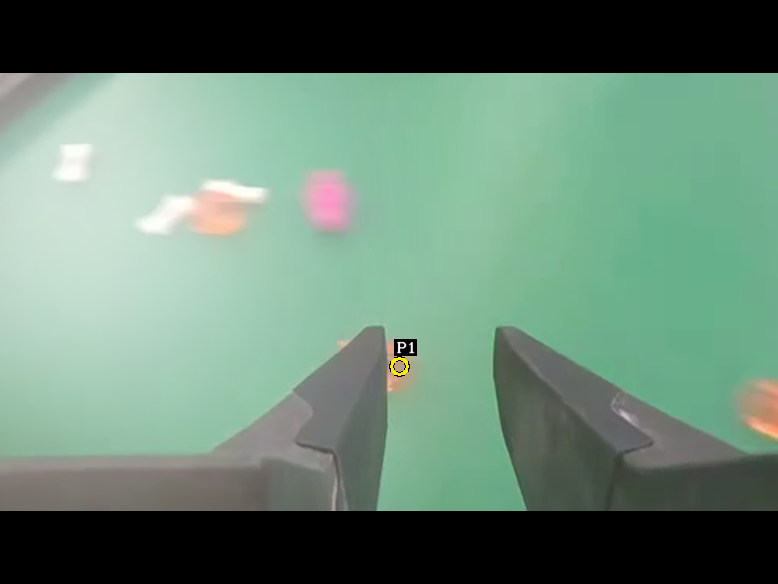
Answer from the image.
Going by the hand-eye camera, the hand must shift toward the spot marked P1 down.
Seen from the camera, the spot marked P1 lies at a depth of twenty-one centimetres.
